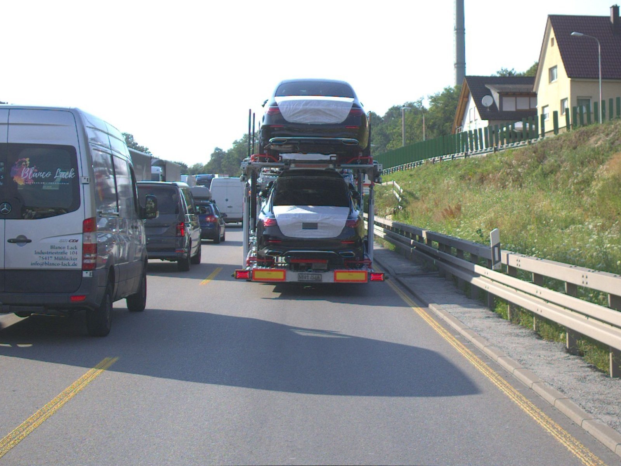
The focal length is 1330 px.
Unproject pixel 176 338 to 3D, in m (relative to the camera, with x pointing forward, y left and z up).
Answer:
(15.67, 1.57, -1.23)

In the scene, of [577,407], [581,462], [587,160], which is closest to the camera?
[581,462]

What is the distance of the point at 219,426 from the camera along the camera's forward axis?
952 cm

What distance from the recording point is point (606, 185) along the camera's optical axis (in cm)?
4719

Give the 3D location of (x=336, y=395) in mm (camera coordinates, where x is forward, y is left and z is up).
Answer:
(11232, -217, -1357)

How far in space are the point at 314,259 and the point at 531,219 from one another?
64.6ft

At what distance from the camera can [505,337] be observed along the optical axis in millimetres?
15568

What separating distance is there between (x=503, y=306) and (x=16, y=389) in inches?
410

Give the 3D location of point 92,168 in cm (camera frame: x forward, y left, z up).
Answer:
(1411, 231, 68)

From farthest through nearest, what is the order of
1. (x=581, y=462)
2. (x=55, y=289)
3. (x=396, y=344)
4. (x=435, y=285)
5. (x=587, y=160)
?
1. (x=587, y=160)
2. (x=435, y=285)
3. (x=396, y=344)
4. (x=55, y=289)
5. (x=581, y=462)

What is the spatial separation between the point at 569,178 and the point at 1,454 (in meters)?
49.2

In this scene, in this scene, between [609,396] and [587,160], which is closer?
[609,396]

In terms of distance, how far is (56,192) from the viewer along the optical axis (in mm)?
13999

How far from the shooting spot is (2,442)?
867 cm

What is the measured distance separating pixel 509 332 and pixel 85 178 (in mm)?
5450

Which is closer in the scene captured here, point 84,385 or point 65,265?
point 84,385

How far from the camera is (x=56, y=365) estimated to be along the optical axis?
12.9 metres

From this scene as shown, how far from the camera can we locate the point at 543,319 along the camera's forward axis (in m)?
16.7

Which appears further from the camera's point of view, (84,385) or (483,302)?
(483,302)

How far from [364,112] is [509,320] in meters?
5.19

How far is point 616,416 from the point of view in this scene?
966cm

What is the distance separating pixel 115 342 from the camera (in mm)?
14989

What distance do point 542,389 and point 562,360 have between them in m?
2.04
